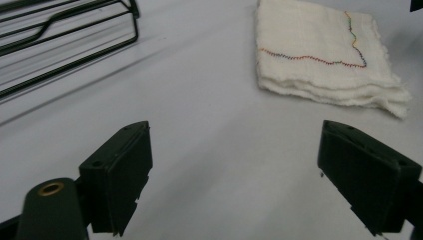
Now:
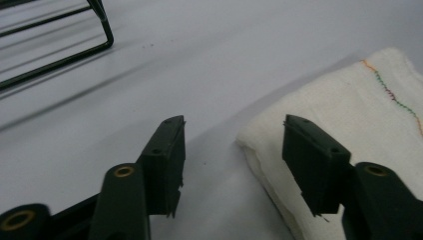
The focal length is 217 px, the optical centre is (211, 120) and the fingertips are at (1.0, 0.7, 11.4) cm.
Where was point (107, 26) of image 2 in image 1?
[135, 25]
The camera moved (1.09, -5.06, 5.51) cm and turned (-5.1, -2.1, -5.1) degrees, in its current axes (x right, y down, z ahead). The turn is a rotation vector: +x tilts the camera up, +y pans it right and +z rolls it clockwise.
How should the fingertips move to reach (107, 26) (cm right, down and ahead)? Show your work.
Same point in image 1: (135, 25)
Lens distortion: small
With the camera's turn undone = (135, 25) rotated by (5.1, 2.1, 5.1) degrees = (150, -4)
Shift in x = 150 - 107 = 43 px
Pixels from centre = 150 - 211 = -61 px
Depth = (focal length * move right - pixels from centre * move ahead) / shift = (217 * 1.09 - (-61) * 5.51) / 43 = (236.53 - (-336.11)) / 43 = 572.64 / 43 = 13.3 cm
Right of the camera = (x - centre x) * depth / focal length = (107 - 211) * 13.3 / 217 = -6.4 cm
Down from the camera = (y - centre y) * depth / focal length = (26 - 120) * 13.3 / 217 = -5.8 cm
Offset = (right, down, depth) - fingertips = (-6.4, -5.8, 13.3) - (1.0, 0.7, 11.4) = (-7.4, -6.5, 1.9) cm
Between the fingers? no
